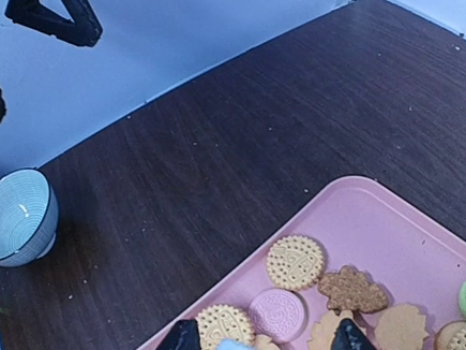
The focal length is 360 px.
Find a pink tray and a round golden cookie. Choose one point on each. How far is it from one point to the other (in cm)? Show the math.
Pink tray: pixel (366, 229), depth ≈ 30.1 cm
Round golden cookie: pixel (295, 261), depth ≈ 28.2 cm
Gap in the image plane ≈ 6.8 cm
Depth gap = 30.1 − 28.2 = 1.9 cm
Straight-line distance = √(gap in the image plane² + depth gap²) = √(6.8² + 1.9²) = 7.1 cm
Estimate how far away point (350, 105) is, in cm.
41.0
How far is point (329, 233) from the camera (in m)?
0.305
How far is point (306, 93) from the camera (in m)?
0.434
